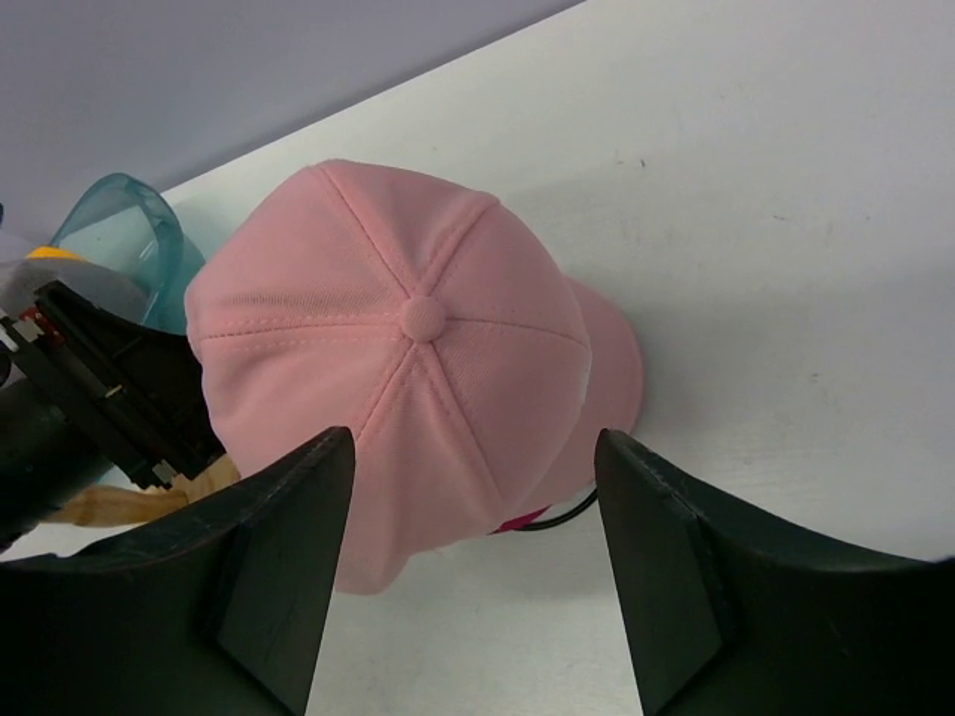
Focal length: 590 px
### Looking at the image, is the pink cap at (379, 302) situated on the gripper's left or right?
left

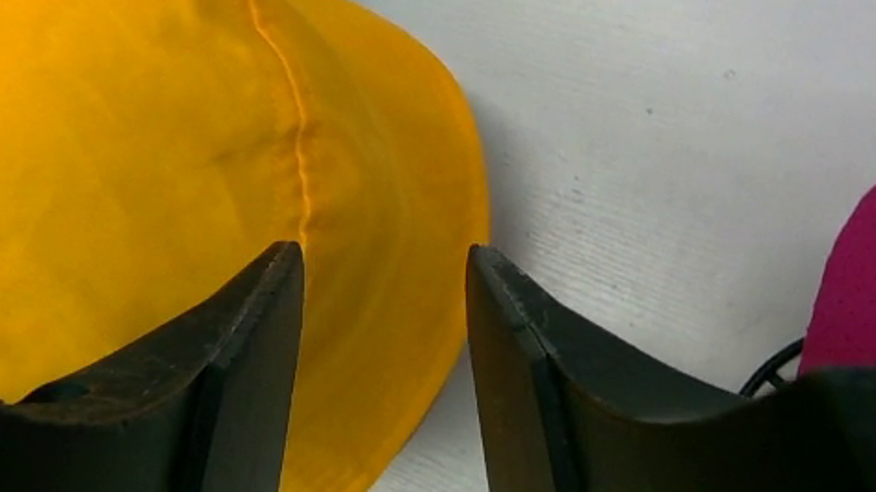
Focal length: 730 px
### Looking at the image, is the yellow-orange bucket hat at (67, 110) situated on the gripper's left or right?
left

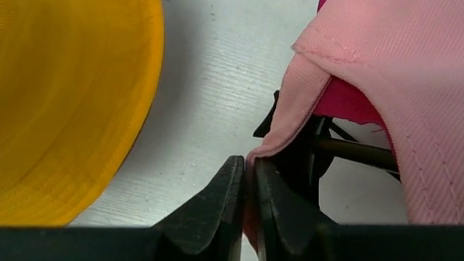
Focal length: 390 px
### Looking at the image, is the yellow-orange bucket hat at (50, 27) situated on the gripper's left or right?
left

